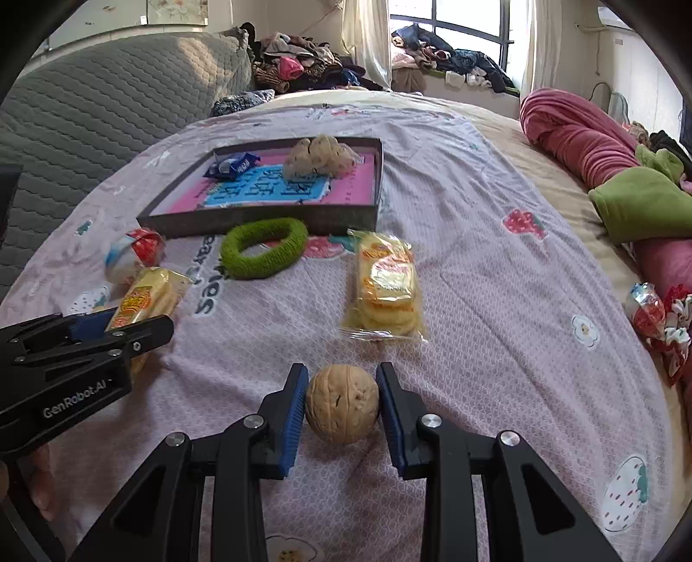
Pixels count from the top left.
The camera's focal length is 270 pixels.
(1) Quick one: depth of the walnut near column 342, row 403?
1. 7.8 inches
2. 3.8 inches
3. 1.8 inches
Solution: 2
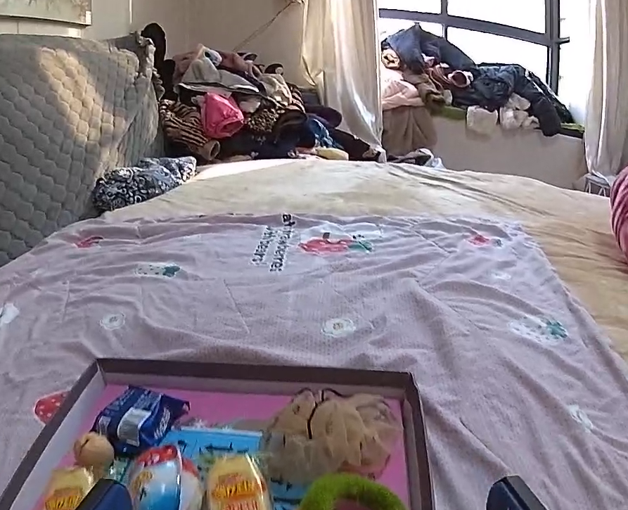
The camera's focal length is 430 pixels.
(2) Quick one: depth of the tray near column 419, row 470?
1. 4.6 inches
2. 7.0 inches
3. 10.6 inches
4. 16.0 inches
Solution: 3
